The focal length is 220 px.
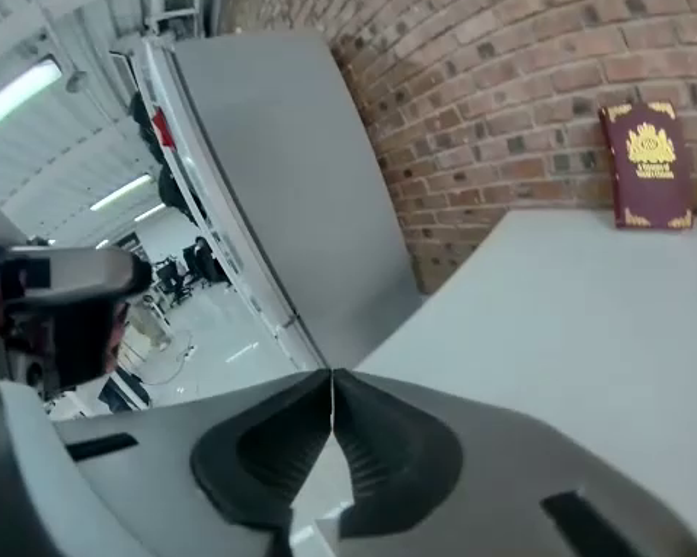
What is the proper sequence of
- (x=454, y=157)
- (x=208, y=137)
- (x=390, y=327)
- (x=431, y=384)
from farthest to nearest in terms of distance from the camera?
(x=390, y=327) > (x=454, y=157) > (x=208, y=137) > (x=431, y=384)

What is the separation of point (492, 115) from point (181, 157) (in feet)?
3.040

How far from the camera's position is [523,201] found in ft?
1.578

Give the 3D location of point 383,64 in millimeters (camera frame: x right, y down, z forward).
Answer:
(124, -665, 506)

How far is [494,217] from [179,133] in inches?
34.39

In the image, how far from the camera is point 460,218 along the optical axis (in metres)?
0.663

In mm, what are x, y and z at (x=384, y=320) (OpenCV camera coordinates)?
(139, 161, 829)

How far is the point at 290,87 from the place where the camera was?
484 mm

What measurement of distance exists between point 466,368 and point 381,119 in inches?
30.61

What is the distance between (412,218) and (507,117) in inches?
18.98

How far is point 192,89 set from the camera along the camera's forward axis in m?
0.346

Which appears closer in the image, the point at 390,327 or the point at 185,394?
the point at 390,327

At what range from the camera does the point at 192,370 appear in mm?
1856

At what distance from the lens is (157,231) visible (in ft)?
14.067

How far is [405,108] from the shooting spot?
56.6cm

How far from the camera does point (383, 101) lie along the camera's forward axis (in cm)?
59.9

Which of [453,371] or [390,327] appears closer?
[453,371]

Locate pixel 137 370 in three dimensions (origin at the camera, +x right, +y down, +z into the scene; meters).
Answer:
(-2.742, 1.287, 2.070)

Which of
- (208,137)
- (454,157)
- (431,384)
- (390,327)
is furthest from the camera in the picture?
(390,327)

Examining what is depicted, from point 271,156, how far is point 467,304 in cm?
55.9

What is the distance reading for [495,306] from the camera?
0.302 meters

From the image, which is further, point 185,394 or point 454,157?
point 185,394

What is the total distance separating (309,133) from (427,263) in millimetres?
667
